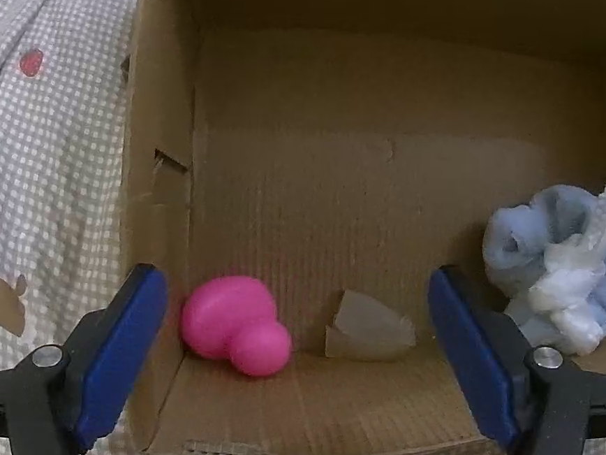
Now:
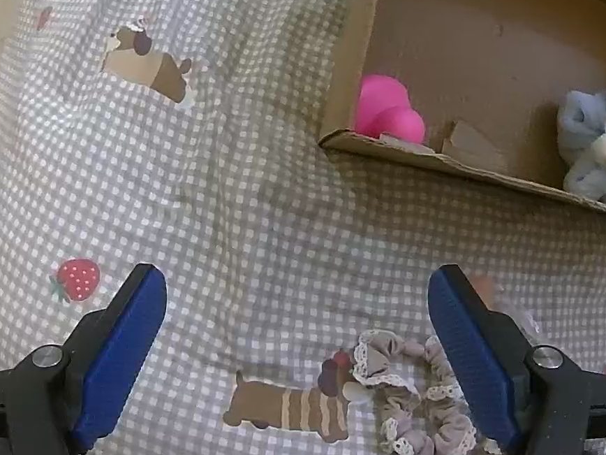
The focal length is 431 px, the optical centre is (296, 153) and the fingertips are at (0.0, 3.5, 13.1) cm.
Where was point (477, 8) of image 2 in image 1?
[353, 129]
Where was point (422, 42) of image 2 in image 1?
[281, 201]
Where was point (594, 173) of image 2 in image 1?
[534, 323]
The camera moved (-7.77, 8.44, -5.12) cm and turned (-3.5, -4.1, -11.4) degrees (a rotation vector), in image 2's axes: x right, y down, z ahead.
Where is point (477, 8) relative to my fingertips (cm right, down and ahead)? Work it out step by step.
In image 1: (353, 129)
Lens distortion: too large to triangulate
Depth ~ 27.6 cm
Right of the camera ~ 12.9 cm
Down from the camera ~ -10.3 cm
Offset = (right, down, depth) - fingertips = (12.9, -10.3, 27.6) - (0.0, 3.5, 13.1) = (12.9, -13.8, 14.5) cm
Between the fingers? no
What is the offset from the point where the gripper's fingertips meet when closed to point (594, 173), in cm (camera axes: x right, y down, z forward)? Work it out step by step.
In image 1: (534, 323)
Lens distortion: too large to triangulate
Depth ~ 22.9 cm
Right of the camera ~ 19.1 cm
Down from the camera ~ 1.3 cm
Offset = (right, down, depth) - fingertips = (19.1, 1.3, 22.9) - (0.0, 3.5, 13.1) = (19.1, -2.2, 9.8) cm
Between the fingers? no
